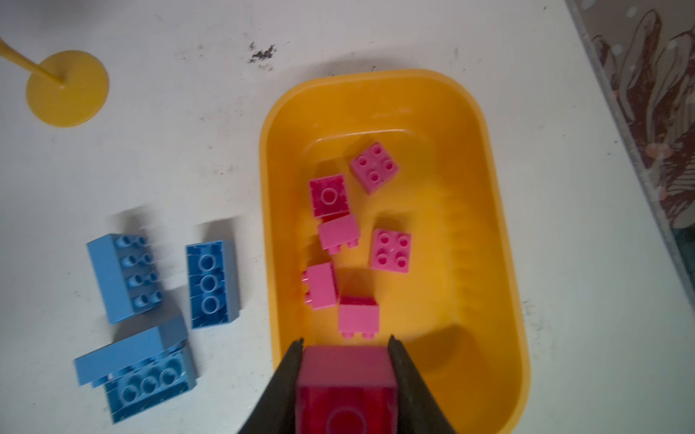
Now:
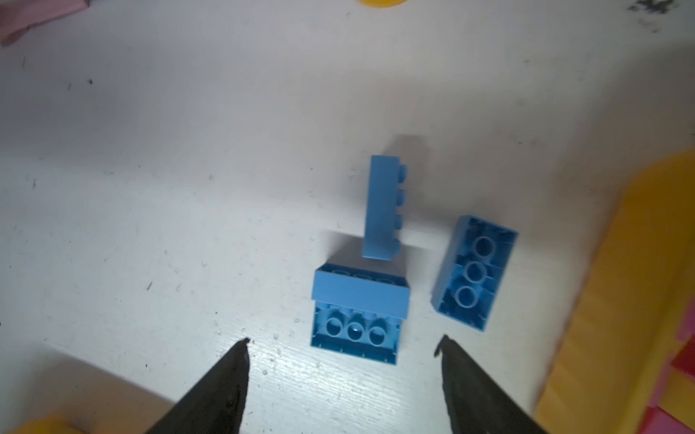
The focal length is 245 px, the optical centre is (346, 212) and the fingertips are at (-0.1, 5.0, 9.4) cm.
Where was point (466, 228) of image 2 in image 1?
[184, 257]
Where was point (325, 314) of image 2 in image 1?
[122, 387]
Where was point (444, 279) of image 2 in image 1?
[193, 301]
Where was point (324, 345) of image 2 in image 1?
[126, 415]
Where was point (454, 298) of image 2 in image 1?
[202, 310]
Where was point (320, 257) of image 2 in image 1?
[105, 342]
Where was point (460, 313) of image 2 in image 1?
[210, 319]
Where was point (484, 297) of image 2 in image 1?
[222, 298]
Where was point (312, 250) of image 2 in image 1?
[97, 340]
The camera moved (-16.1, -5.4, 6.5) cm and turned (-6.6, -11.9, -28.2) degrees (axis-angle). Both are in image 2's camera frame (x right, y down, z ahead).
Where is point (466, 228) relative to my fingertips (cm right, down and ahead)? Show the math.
In image 1: (184, 257)
Lens distortion: small
With the camera's turn undone = (184, 257) rotated by (6.6, 11.9, 28.2) degrees = (252, 164)
Parallax in x = 252 - 466 = -214 px
Pixels from centre = 252 - 346 = -94 px
Depth = (focal length × move right - pixels from centre × move ahead) / parallax = (245 × (-16.1) - (-94) × 6.5) / (-214) = (-3944.5 - (-611)) / (-214) = -3333.5 / (-214) = 15.6 cm
Right of the camera = (x - centre x) × depth / focal length = (466 - 346) × 15.6 / 245 = 7.6 cm
Down from the camera = (y - centre y) × depth / focal length = (228 - 212) × 15.6 / 245 = 1.0 cm
From the fingertips = (right, down, depth) - fingertips = (7.6, 1.0, 15.6) - (-0.1, 5.0, 9.4) = (7.7, -4.0, 6.2) cm
Is that point where the fingertips would close? no
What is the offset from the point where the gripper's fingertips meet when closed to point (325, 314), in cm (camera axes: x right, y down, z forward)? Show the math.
In image 1: (122, 387)
Lens distortion: small
With the camera's turn undone = (122, 387) rotated by (6.6, 11.9, 28.2) degrees = (171, 237)
Parallax in x = 171 - 325 = -154 px
Pixels from centre = 171 - 346 = -175 px
Depth = (focal length × move right - pixels from centre × move ahead) / parallax = (245 × (-16.1) - (-175) × 6.5) / (-154) = (-3944.5 - (-1137.5)) / (-154) = -2807 / (-154) = 18.2 cm
Right of the camera ≈ -1.5 cm
Down from the camera ≈ 7.1 cm
From the fingertips = (right, down, depth) - fingertips = (-1.5, 7.1, 18.2) - (-0.1, 5.0, 9.4) = (-1.4, 2.1, 8.8) cm
Is that point where the fingertips would close? no
